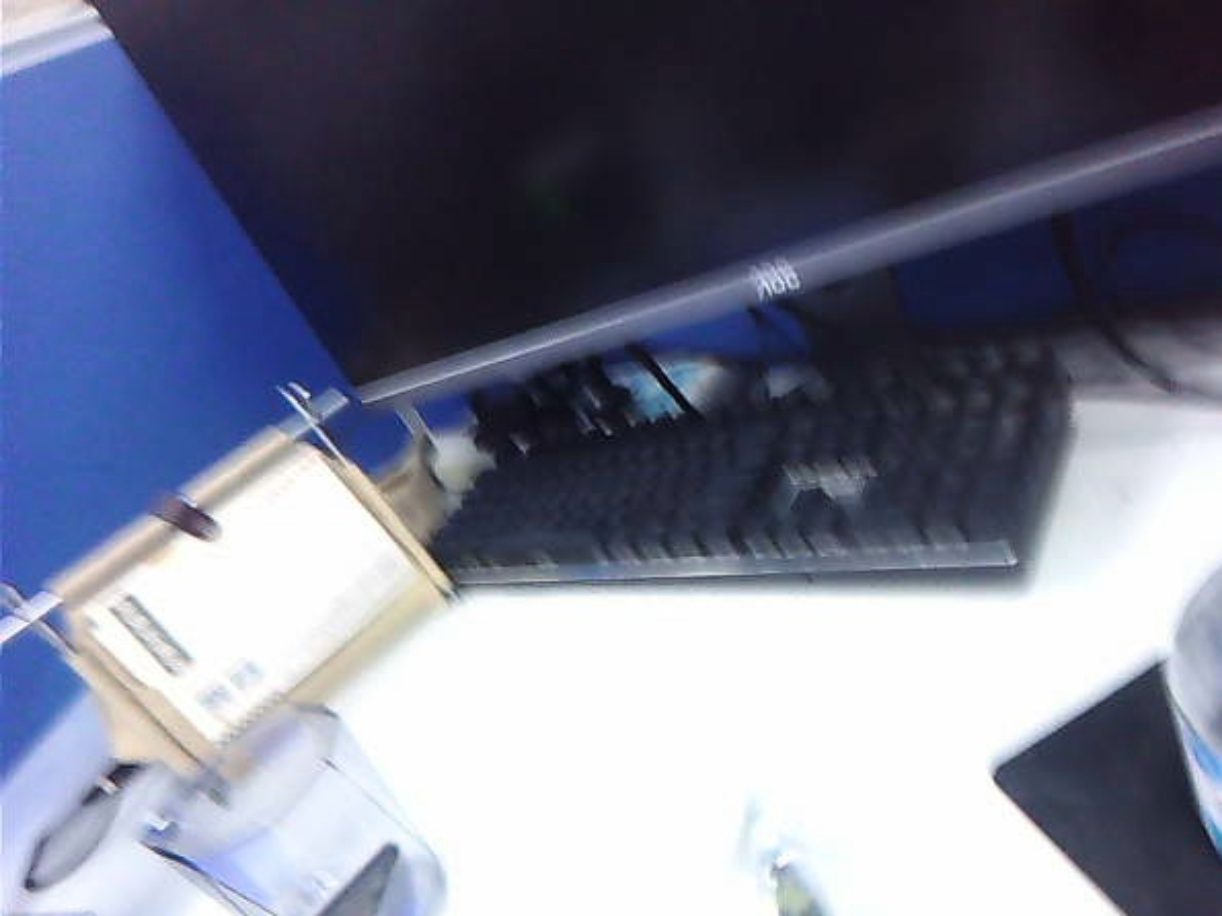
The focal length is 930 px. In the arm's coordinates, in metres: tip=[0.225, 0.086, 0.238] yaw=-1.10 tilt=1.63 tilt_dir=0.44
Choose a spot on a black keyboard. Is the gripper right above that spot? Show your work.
Black keyboard: pixel (900, 463)
Spot straight below the gripper: below the image
Error right in the image ≈ 0.054 m
Error up in the image ≈ 0.351 m
Image right, in the arm's axes = (cos(yaw), sin(yaw)) = (cos(-1.10), sin(-1.10)) = (0.454, -0.891)
Image up, in the arm's axes = (-sin(yaw), cos(yaw)) = (0.891, 0.454)
Move = error right * image right + error up * image up = 0.054 * (0.454, -0.891) + 0.351 * (0.891, 0.454) = (0.337, 0.111) m
Target = tip + move = (0.225, 0.086) + (0.337, 0.111) = (0.562, 0.197) m
Distance to move = sqrt(0.337^2 + 0.111^2) = 0.355 m
Lined up (within 0.02 m)? 0.355 >= 0.02, so no
